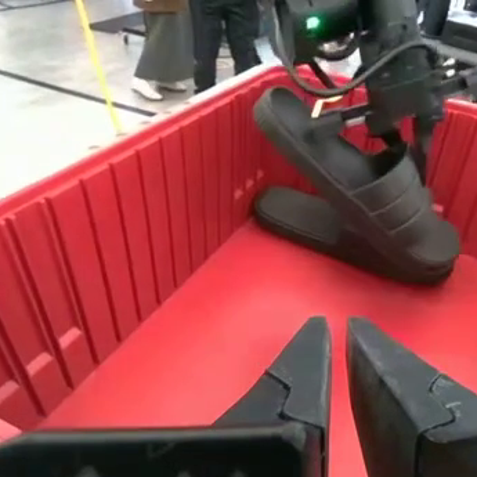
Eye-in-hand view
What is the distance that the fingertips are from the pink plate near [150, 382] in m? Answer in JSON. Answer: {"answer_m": null}
Point to a slide. Answer in JSON. Answer: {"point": [356, 194]}
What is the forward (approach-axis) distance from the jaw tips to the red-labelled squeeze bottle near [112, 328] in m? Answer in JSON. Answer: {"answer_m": null}
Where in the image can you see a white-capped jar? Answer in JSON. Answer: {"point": null}
